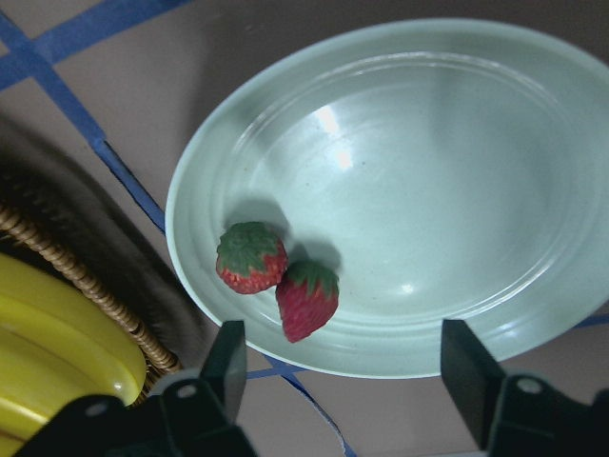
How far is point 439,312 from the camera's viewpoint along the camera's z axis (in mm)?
240

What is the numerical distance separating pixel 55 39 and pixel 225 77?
0.059 meters

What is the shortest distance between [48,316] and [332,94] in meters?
0.165

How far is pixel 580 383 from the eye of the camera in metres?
0.310

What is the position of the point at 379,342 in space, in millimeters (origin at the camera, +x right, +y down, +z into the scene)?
(39, 66, 254)

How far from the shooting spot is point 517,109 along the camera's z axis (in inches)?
6.01

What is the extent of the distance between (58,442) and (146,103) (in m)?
0.122

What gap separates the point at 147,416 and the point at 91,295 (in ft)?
0.364

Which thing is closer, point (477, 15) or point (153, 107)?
point (477, 15)

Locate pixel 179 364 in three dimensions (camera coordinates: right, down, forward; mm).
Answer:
(-72, 74, 241)

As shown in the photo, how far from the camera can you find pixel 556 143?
0.161 m

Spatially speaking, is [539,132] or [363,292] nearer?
[539,132]

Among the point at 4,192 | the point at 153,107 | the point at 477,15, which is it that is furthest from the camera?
the point at 4,192

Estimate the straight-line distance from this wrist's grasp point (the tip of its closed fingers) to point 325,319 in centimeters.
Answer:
5.7

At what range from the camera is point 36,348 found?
20.1 cm

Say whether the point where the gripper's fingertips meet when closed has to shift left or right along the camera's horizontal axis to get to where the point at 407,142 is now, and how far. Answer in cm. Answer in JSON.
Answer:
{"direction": "right", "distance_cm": 2.5}

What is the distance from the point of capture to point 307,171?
0.180m

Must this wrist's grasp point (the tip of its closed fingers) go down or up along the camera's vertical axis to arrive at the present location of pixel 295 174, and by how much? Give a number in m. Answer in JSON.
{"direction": "up", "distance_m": 0.060}

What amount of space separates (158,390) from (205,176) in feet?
0.286

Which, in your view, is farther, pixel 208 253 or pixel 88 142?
pixel 208 253

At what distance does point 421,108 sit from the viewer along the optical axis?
0.512 feet

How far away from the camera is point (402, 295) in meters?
0.234

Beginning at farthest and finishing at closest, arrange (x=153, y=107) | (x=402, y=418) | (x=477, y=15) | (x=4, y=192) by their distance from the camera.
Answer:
(x=402, y=418), (x=4, y=192), (x=153, y=107), (x=477, y=15)

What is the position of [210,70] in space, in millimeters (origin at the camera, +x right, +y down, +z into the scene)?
(-36, -56, 158)

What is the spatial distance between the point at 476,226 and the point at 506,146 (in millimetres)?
43

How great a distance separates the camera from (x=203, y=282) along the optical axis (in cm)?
21.1

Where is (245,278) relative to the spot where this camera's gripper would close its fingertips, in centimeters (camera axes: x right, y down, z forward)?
(-4.0, -1.7, 3.0)
